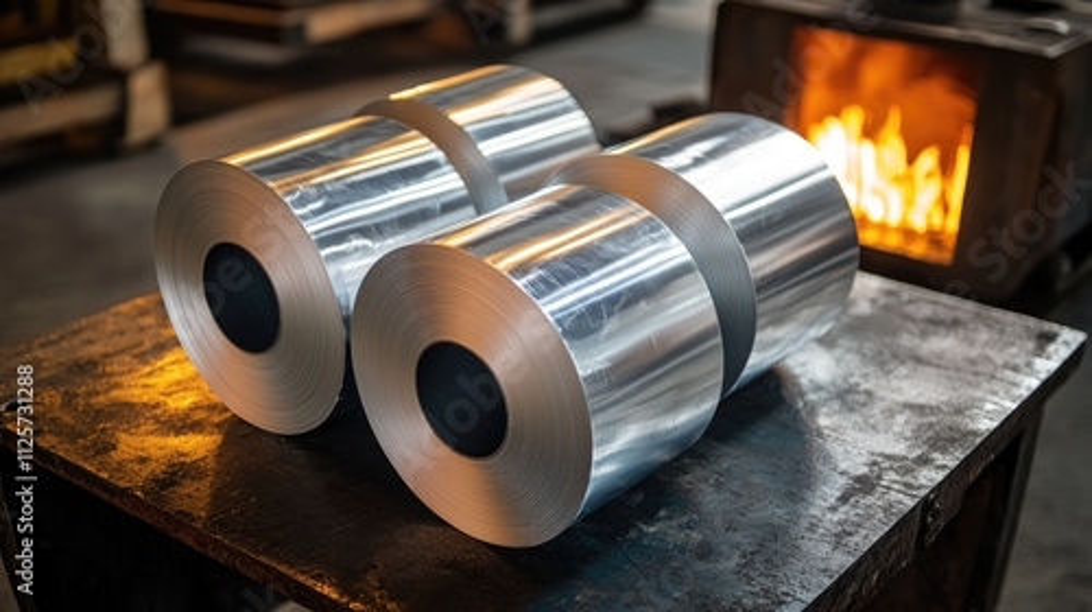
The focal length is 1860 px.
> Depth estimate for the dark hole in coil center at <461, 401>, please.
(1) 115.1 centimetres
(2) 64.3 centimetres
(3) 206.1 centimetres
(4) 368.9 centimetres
1
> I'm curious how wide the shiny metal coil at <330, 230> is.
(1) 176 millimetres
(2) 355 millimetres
1
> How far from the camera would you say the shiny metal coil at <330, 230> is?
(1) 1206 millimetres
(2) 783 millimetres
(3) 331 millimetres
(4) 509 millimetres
1
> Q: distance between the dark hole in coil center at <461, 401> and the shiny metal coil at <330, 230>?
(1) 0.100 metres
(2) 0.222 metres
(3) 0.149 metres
3
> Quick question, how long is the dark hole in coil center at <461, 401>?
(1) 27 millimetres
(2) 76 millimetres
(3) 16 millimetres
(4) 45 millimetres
2
